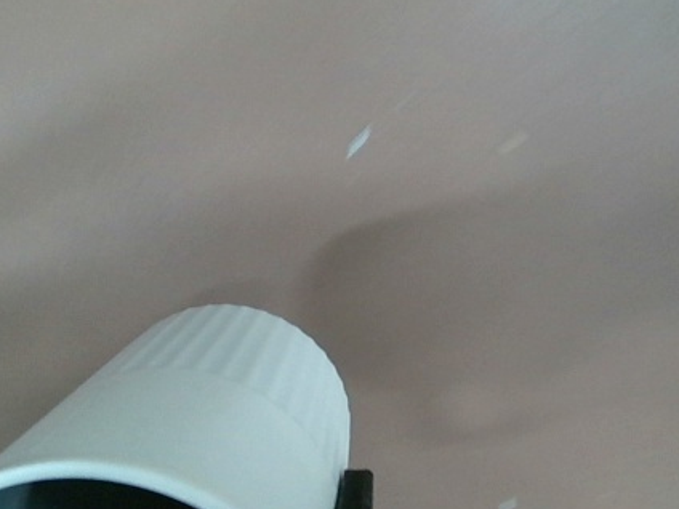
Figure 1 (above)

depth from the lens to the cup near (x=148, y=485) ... 105 mm.
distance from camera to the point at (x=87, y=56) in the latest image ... 253 mm.
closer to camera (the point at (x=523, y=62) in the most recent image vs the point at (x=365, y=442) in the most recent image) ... The point at (x=523, y=62) in the most recent image.
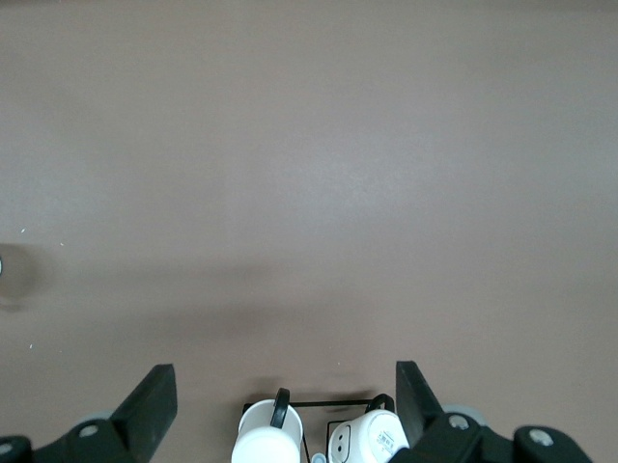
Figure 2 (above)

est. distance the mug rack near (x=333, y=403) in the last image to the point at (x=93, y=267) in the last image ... 451 mm.
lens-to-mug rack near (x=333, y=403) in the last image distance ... 623 mm.
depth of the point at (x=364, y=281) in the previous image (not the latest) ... 267 mm.
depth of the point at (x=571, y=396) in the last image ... 641 mm.
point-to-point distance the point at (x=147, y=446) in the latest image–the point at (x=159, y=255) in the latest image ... 511 mm.
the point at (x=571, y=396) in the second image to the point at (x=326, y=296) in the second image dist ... 462 mm.
